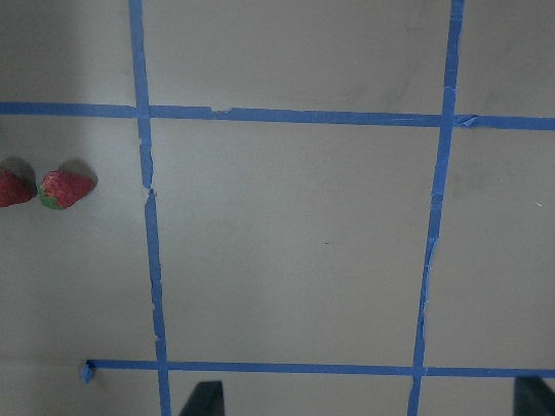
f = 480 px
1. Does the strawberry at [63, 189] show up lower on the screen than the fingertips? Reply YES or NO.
NO.
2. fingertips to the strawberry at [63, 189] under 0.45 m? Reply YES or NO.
YES.
